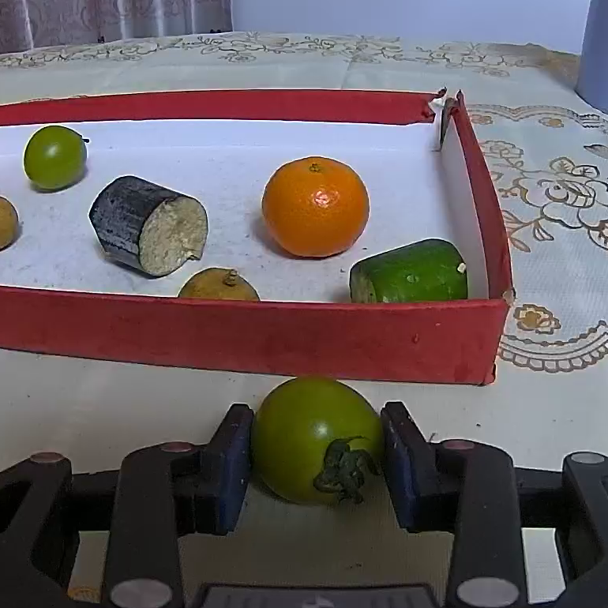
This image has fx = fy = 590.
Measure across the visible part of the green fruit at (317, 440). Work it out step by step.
True size ≈ 2.9 cm
Endpoints: (317, 377), (317, 503)
Apparent size = 503 - 377 = 126 px
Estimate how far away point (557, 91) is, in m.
0.454
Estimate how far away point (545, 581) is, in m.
0.118
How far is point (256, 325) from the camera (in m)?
0.170
